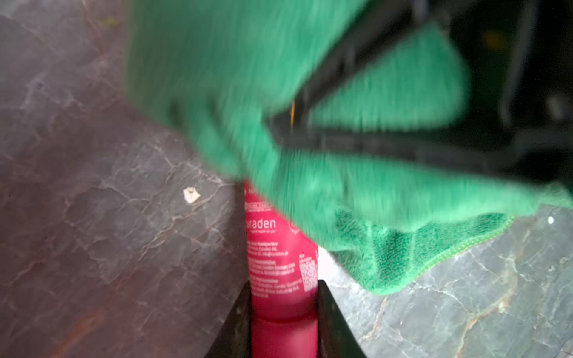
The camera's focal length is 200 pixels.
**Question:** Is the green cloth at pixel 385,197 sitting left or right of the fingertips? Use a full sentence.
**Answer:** Relative to my fingers, the green cloth at pixel 385,197 is on my right.

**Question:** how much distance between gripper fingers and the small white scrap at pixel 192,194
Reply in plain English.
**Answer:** Distance from the fingertips to the small white scrap at pixel 192,194: 62 millimeters.

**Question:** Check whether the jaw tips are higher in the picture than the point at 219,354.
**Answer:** Yes.

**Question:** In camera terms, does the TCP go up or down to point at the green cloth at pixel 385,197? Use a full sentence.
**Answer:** Pointing the TCP at the green cloth at pixel 385,197 means moving it in the image up.

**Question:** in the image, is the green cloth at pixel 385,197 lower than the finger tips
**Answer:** No.

